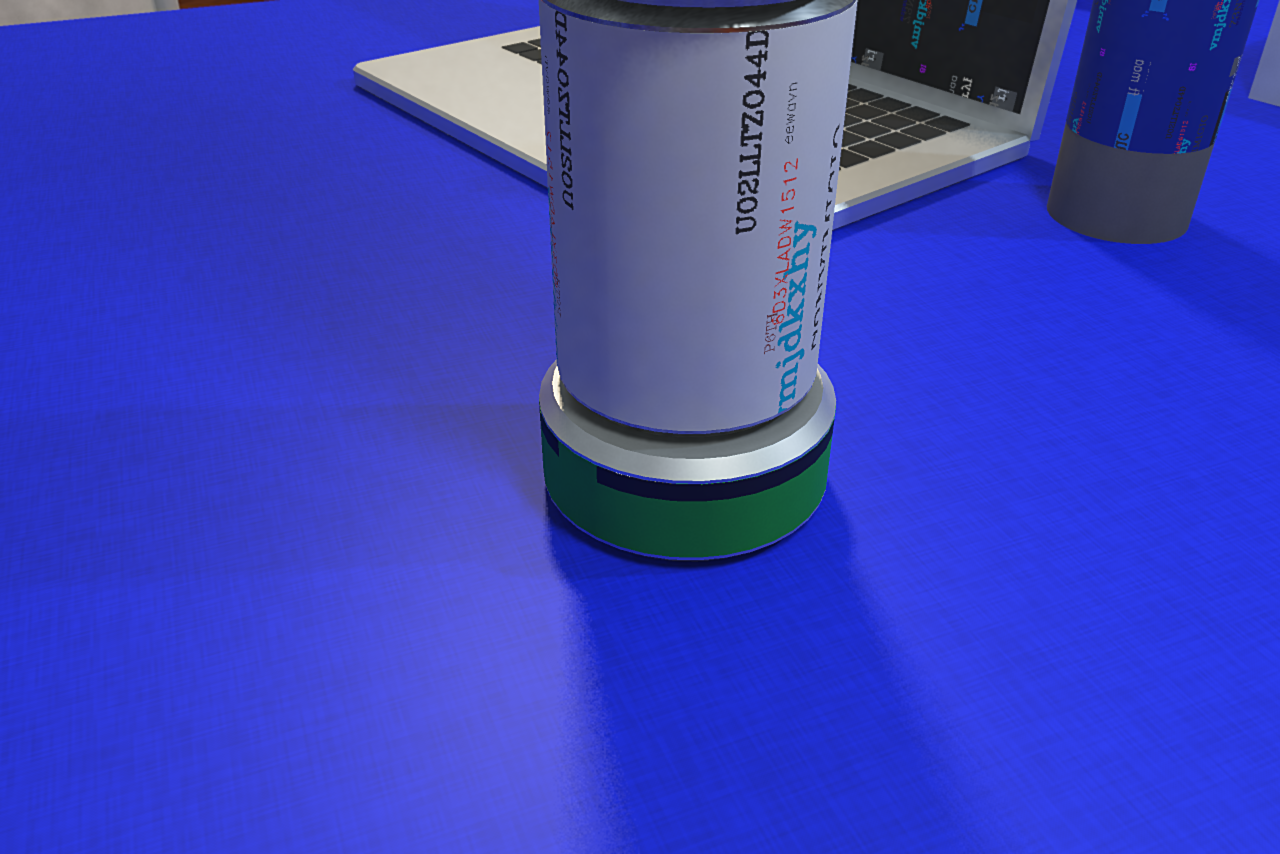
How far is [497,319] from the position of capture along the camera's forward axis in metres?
0.412

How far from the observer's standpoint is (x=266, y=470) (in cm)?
33.4

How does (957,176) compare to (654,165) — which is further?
(957,176)

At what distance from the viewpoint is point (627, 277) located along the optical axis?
26.1 cm

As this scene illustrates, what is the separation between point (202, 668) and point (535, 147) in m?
0.328

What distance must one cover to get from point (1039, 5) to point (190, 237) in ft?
1.324

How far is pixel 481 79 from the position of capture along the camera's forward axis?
2.011 ft

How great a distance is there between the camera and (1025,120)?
540 millimetres

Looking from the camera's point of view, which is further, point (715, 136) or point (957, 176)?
point (957, 176)

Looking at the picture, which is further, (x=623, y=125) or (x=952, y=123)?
(x=952, y=123)

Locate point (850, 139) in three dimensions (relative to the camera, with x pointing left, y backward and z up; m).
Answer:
(-0.103, -0.533, 0.140)

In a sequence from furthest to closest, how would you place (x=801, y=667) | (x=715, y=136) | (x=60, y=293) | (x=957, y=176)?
(x=957, y=176), (x=60, y=293), (x=801, y=667), (x=715, y=136)

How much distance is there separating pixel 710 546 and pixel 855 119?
1.105 feet

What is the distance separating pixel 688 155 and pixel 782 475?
3.58 inches

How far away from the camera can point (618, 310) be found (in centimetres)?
26.8

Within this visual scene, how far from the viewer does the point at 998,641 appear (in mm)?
276

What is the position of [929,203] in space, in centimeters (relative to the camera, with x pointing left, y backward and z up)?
(-13.3, -50.1, 10.3)

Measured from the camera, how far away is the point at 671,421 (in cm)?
28.1

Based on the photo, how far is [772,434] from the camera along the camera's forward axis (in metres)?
0.290

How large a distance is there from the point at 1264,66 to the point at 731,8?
522 mm

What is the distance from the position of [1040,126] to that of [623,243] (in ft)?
1.196

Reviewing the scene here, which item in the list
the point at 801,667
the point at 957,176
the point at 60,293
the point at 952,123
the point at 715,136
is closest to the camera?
the point at 715,136

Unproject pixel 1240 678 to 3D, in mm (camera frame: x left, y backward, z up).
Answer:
(-146, -266, -61)
